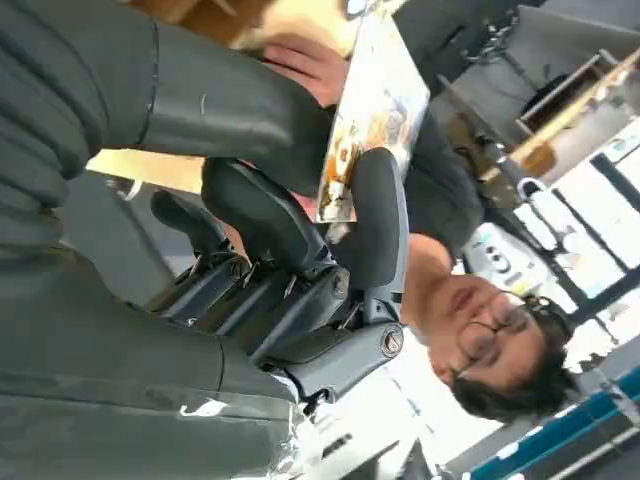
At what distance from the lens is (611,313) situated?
2304 mm

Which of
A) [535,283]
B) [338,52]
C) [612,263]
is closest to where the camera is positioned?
[338,52]

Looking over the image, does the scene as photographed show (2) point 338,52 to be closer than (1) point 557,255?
Yes

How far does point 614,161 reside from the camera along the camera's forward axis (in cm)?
234.0

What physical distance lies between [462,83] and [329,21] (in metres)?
2.362

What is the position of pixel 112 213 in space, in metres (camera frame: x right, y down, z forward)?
(-0.543, -0.070, 1.191)

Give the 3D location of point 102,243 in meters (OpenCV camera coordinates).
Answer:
(-0.569, 0.009, 1.193)

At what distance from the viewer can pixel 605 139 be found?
2.236m

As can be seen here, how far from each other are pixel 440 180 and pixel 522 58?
85.86 inches

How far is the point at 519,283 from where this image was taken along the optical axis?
5.444ft

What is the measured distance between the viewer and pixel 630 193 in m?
2.322

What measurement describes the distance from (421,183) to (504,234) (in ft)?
3.609

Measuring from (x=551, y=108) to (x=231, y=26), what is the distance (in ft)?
7.986

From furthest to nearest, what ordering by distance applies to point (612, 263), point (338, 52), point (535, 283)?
point (612, 263), point (535, 283), point (338, 52)

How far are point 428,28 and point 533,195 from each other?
100.2 centimetres

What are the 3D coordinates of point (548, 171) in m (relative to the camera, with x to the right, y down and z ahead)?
(1.315, -0.395, 2.374)

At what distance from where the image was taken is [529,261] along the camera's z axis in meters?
1.666

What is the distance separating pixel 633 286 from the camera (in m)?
2.274

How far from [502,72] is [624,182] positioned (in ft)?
3.156

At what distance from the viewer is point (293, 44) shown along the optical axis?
1.526 ft

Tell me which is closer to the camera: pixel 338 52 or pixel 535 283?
pixel 338 52

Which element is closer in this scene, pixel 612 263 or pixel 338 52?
pixel 338 52

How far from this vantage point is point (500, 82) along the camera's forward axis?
249.4 cm
